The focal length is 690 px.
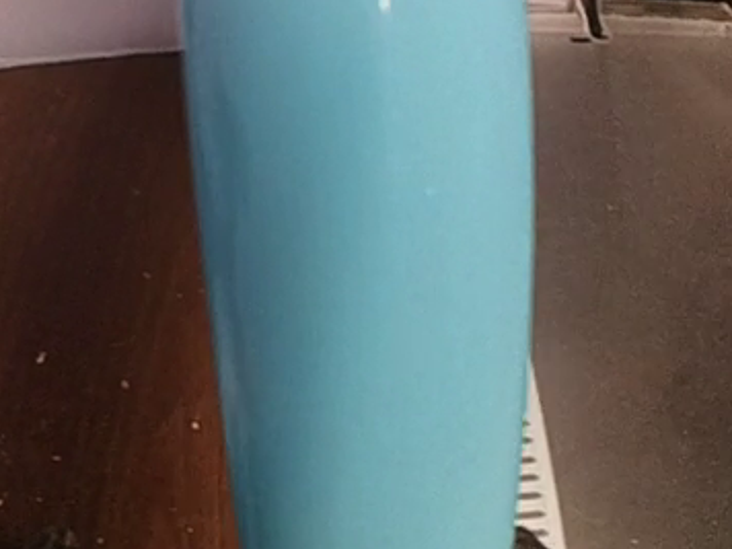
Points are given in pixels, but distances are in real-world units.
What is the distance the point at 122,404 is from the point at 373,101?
15.29 inches

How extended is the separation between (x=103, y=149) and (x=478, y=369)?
556 millimetres

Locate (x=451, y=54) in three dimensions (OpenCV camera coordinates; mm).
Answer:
(7, -17, 52)

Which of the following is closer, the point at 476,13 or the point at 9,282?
the point at 476,13

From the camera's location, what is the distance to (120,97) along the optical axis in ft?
1.97

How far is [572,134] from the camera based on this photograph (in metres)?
0.56

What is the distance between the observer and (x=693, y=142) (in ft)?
1.83

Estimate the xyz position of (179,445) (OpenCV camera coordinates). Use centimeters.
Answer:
(-10.5, 10.0, 38.3)

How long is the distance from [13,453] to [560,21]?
2.094 feet

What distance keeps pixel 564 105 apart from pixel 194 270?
349mm

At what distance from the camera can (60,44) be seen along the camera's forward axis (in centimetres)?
69.9

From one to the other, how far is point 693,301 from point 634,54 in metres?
0.31

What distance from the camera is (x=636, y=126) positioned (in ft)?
1.87

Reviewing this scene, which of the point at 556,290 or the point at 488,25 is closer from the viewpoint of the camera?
the point at 488,25

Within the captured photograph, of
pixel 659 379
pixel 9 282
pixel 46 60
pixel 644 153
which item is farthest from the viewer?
pixel 46 60

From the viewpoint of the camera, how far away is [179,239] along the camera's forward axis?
1.600 feet

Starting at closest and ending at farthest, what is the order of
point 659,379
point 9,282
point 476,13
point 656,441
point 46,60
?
1. point 476,13
2. point 656,441
3. point 659,379
4. point 9,282
5. point 46,60

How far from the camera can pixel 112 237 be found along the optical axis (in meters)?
0.49

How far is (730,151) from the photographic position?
1.804 ft

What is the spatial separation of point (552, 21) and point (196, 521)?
587 millimetres

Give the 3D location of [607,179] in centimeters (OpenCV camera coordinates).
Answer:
(19.3, -7.1, 52.6)

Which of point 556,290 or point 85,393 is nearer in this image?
point 85,393

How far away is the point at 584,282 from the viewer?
1.507 feet
